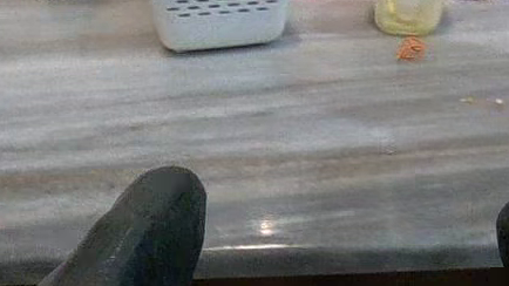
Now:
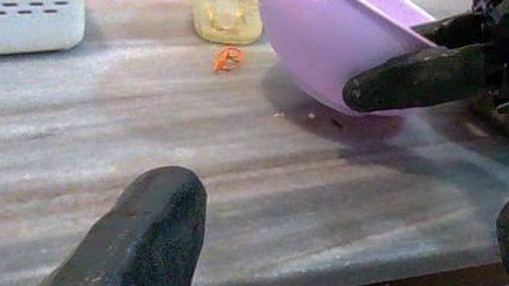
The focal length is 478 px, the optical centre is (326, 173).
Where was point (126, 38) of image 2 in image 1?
[315, 32]
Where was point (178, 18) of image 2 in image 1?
[357, 13]
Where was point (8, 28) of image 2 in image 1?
[228, 25]
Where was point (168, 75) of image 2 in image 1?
[357, 64]
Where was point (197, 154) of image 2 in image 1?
[394, 132]
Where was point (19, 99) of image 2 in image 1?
[239, 83]
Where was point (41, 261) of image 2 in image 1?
[280, 214]
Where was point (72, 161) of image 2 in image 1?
[290, 134]
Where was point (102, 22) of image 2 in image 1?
[292, 19]
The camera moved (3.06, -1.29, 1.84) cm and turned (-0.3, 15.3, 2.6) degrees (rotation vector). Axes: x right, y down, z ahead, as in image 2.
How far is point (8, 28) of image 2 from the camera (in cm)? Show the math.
Same point in image 1: (228, 25)
Lens distortion: small
With the camera's turn undone = (228, 25) rotated by (0.3, -15.3, -2.6) degrees = (76, 15)
Shift in x = 76 - 8 = 68 px
Pixels from centre = 76 - 326 = -250 px
Depth = (focal length * move right - pixels from centre * move ahead) / shift = (478 * 3.06 - (-250) * 1.84) / 68 = (1462.68 - (-460)) / 68 = 1922.68 / 68 = 28.3 cm
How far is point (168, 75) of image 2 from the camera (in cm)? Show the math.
Same point in image 1: (357, 64)
Lens distortion: small
With the camera's turn undone = (357, 64) rotated by (0.3, -15.3, -2.6) degrees = (223, 61)
Shift in x = 223 - 168 = 55 px
Pixels from centre = 223 - 326 = -103 px
Depth = (focal length * move right - pixels from centre * move ahead) / shift = (478 * 3.06 - (-103) * 1.84) / 55 = (1462.68 - (-189.52)) / 55 = 1652.2 / 55 = 30.0 cm
